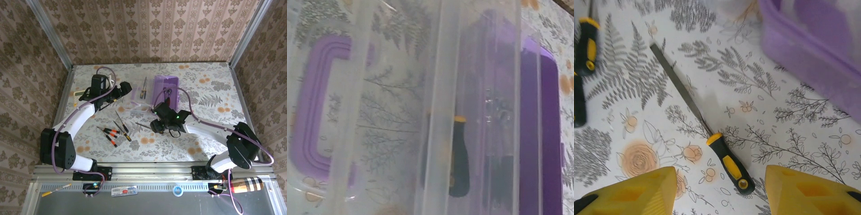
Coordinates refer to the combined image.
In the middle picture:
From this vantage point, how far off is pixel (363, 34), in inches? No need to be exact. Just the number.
12
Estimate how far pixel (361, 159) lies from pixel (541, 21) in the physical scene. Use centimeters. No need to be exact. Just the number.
44
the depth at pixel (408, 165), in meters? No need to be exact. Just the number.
0.30
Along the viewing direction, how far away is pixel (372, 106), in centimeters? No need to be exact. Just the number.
29
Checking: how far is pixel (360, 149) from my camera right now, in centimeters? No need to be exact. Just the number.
28
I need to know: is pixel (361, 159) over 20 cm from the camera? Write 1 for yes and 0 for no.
1
